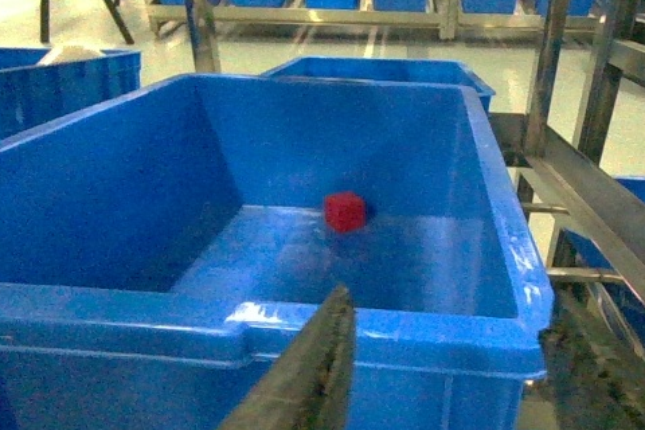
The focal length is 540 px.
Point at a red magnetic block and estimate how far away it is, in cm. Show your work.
Position in the image: (344, 215)
Edges: (324, 212), (364, 212)
Size in the image = 364 - 324 = 40 px
True size ≈ 4.9 cm
Distance from the camera = focal length × true size / size in the image = 540 × 4.9 / 40 = 66.2 cm
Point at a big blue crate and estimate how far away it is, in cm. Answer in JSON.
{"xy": [7, 94], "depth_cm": 70.5}
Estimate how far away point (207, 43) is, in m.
1.008
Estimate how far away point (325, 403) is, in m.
0.082
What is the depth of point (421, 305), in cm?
50.9
